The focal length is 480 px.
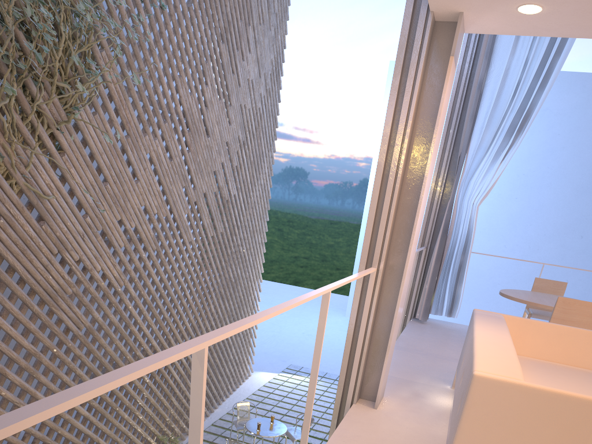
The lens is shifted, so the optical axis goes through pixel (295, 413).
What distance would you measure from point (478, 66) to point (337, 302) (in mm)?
8705

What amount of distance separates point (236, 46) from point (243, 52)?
194mm

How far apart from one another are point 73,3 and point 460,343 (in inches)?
97.8

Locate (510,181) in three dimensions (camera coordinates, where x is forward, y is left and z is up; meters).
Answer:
(8.14, -3.67, 3.96)

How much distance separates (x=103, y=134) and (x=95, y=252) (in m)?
0.56

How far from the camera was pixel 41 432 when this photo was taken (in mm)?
2437

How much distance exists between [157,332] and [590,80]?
8230 millimetres

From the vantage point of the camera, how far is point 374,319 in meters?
1.67

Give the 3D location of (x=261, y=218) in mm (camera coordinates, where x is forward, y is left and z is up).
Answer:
(5051, 371, 2065)

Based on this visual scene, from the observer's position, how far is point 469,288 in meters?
8.93

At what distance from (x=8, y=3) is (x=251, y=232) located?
10.7 feet

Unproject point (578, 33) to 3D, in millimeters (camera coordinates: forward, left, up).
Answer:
(1298, -770, 1035)

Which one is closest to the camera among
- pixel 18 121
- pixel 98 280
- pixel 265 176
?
pixel 18 121

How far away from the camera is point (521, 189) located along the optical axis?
26.6ft

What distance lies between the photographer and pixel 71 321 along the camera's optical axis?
2.43 m

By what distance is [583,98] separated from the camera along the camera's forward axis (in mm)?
7444

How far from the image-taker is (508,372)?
44.3 inches

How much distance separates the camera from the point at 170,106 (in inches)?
113

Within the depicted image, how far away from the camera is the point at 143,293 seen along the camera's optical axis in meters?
3.02

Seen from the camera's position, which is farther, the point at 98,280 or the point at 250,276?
the point at 250,276

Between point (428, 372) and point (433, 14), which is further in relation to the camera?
point (428, 372)

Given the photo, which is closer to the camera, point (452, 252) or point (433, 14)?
point (433, 14)

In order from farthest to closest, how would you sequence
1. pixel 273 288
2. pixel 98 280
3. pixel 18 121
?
pixel 273 288 > pixel 98 280 > pixel 18 121
